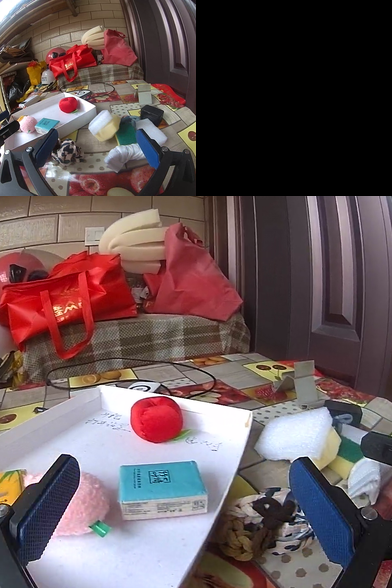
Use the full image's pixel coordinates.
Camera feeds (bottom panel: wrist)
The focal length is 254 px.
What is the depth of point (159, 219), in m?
0.68
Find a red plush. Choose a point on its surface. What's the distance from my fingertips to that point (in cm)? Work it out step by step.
Where the fingertips would meet: at (183, 456), depth ≈ 13.1 cm
Red plush: at (156, 418), depth ≈ 29.7 cm
Forward = object depth - fingertip depth = 29.7 - 13.1 = 16.6 cm
Right of the fingertips ≈ -3.2 cm
Down from the fingertips ≈ -0.1 cm
Total distance = sqrt(forward^2 + right^2 + down^2) = sqrt(16.6^2 + (-3.2)^2 + (-0.1)^2) = 16.9 cm
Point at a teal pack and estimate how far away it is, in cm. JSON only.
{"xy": [163, 491], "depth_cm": 19.4}
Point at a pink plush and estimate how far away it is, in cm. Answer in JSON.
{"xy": [86, 502], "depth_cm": 17.2}
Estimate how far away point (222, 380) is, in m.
0.56
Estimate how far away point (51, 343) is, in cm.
62.9
